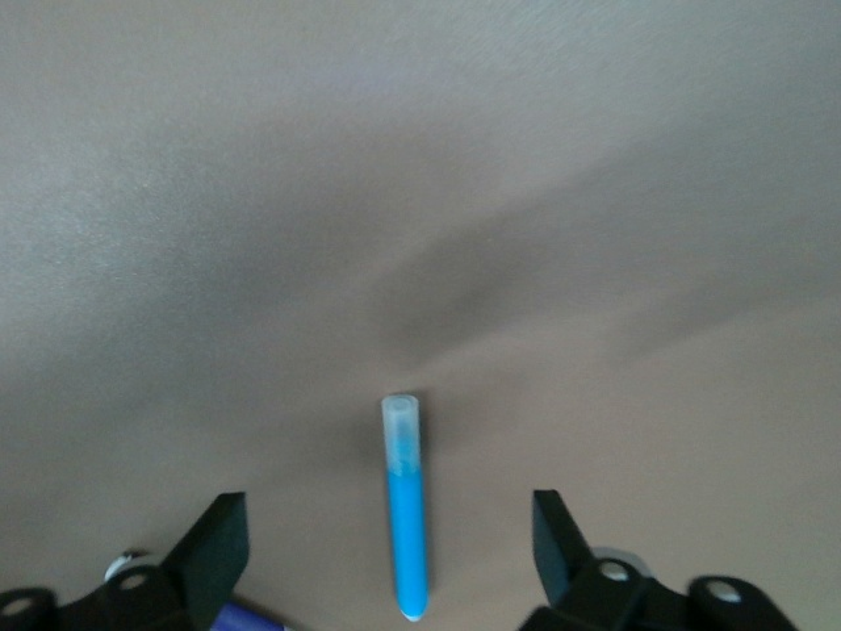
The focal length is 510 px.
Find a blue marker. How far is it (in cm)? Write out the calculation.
Location: (406, 518)
Endpoints: (390, 508), (425, 506)
Size in pixels = √((425 − 390)² + (508 − 506)²) = 35 px
True size ≈ 1.7 cm
Depth = focal length × true size ÷ size in pixels = 510 × 1.7 ÷ 35 = 24.8 cm
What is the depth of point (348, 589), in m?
0.28
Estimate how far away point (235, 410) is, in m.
0.23
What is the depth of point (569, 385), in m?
0.23
